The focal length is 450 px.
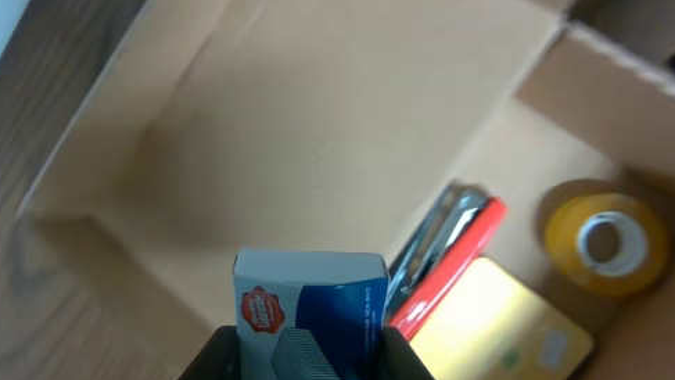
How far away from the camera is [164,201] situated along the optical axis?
212 mm

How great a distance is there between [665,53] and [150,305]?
0.313 metres

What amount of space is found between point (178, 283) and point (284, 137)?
8.7 centimetres

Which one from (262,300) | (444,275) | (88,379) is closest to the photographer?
(262,300)

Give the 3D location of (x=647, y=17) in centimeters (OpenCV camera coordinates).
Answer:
(18.0, -10.1, 27.4)

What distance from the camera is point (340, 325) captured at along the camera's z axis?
0.081 metres

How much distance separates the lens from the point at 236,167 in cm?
20.6

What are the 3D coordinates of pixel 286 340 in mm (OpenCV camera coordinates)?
(-10, 28, 82)

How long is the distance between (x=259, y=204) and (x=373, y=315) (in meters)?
0.129

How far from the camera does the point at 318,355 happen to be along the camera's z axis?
0.082m

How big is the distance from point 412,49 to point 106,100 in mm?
134

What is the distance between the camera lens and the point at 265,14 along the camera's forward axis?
0.209 metres

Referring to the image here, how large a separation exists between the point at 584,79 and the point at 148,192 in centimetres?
21.1

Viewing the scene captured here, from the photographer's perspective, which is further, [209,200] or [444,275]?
[444,275]

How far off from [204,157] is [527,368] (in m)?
0.215

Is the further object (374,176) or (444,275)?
(444,275)

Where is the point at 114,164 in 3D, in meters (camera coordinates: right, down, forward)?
(-0.108, -0.012, 0.210)

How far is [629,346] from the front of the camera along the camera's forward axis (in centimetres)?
24.8

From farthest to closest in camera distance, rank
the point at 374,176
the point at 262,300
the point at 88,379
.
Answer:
1. the point at 88,379
2. the point at 374,176
3. the point at 262,300

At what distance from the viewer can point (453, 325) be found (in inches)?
10.59

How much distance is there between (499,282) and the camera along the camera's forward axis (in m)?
0.268

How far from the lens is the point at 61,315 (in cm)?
30.8

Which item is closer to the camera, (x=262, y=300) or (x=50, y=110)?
(x=262, y=300)
